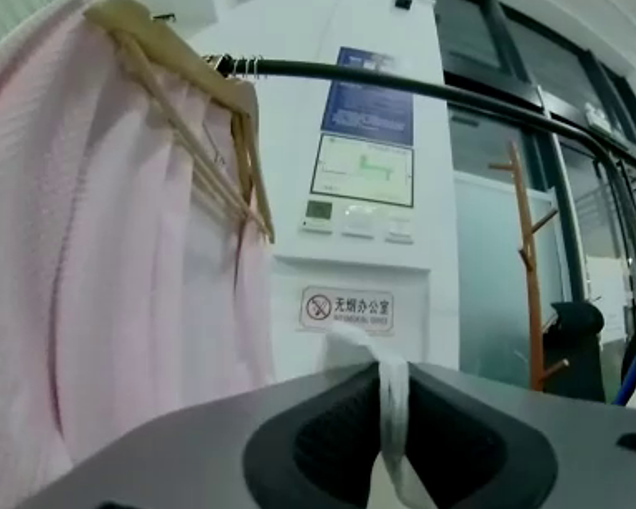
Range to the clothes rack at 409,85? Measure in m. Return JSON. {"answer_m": 0.320}
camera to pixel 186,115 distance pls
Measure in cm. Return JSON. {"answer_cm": 19.7}
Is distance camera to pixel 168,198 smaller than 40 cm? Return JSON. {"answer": true}
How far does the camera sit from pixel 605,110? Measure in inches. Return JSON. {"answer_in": 56.0}
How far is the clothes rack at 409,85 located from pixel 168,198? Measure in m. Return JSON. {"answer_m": 0.355}
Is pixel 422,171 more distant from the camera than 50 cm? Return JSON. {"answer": true}
